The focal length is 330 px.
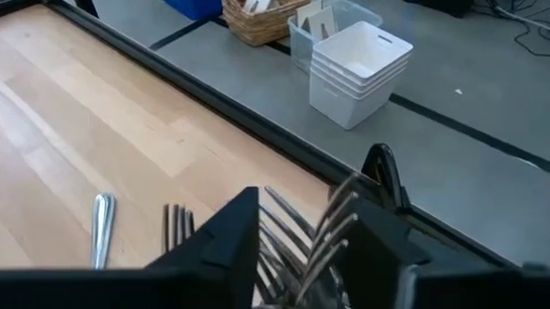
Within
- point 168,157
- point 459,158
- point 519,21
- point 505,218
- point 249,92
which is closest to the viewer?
point 168,157

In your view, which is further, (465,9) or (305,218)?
(465,9)

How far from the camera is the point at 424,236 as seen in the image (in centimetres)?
7.3

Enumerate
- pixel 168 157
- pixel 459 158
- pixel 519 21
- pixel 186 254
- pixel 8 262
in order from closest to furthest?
1. pixel 186 254
2. pixel 8 262
3. pixel 168 157
4. pixel 459 158
5. pixel 519 21

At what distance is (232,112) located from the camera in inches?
15.65

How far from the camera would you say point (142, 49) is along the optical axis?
18.48 inches

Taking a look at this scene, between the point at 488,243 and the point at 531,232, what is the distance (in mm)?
182

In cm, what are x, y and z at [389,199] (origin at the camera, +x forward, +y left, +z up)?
(31.5, -10.7, -4.2)

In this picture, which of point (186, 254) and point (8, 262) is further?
point (8, 262)

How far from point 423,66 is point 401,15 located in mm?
592

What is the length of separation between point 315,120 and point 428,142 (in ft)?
1.738

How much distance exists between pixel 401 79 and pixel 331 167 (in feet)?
5.501

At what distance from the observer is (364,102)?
1491 millimetres

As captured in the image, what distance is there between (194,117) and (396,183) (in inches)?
9.65

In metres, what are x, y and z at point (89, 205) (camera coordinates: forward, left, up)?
(0.323, 0.187, -0.051)

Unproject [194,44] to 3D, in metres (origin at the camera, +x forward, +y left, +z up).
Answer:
(2.007, 0.503, 0.679)

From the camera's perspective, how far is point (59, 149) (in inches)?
14.45

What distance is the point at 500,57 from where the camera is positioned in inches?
78.97

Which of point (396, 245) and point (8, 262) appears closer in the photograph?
point (396, 245)

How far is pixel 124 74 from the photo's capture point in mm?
460

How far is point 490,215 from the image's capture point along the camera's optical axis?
130.6 cm

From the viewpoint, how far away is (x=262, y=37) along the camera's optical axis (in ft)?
6.314

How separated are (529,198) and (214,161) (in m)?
1.492
